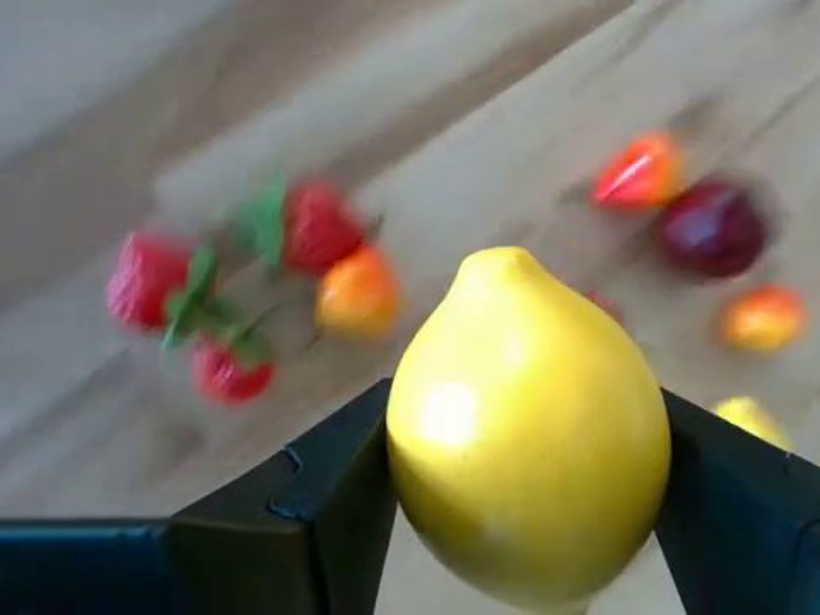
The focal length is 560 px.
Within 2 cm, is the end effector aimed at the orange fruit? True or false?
false

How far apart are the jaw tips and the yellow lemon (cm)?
Around 4.1 cm, I'd say.

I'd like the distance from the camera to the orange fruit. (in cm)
Approximately 19.0 cm.

